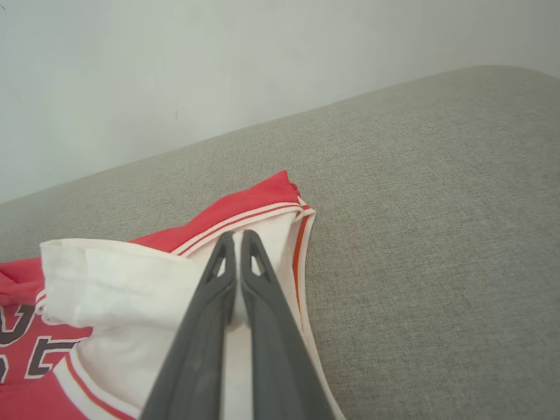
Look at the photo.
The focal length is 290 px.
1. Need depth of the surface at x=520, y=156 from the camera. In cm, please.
Somewhere near 22.2 centimetres.
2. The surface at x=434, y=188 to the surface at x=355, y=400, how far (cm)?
~15.2 centimetres
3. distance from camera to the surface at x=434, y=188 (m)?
It's 0.212 metres away.
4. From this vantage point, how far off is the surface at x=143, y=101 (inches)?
About 20.1 inches.
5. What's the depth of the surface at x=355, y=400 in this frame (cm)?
Its depth is about 12.4 centimetres.
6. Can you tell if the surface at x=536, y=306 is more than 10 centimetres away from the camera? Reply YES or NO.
YES
